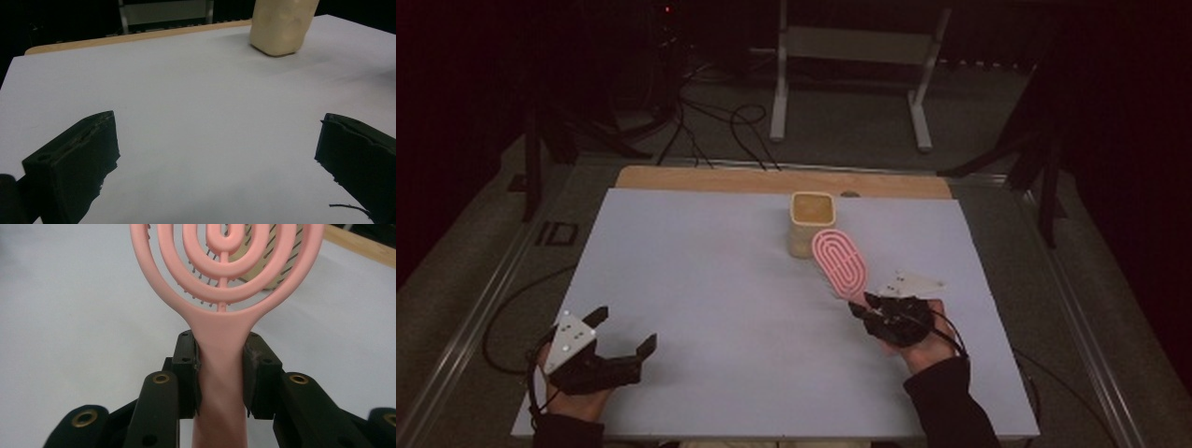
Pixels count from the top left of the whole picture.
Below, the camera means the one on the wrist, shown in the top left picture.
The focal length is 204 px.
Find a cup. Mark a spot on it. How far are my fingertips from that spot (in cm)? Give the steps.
Where the fingertips would meet: pixel (215, 125), depth ~ 11.4 cm
Cup: pixel (280, 25), depth ~ 33.5 cm
Ahead = object depth - fingertip depth = 33.5 - 11.4 = 22.1 cm
Right of the fingertips ~ 12.8 cm
Down from the fingertips ~ -15.2 cm
Distance = sqrt(ahead**2 + right**2 + down**2) = sqrt(22.1**2 + 12.8**2 + (-15.2)**2) = 29.7 cm
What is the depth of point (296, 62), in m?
0.367
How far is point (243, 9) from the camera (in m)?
2.385
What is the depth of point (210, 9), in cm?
175.3
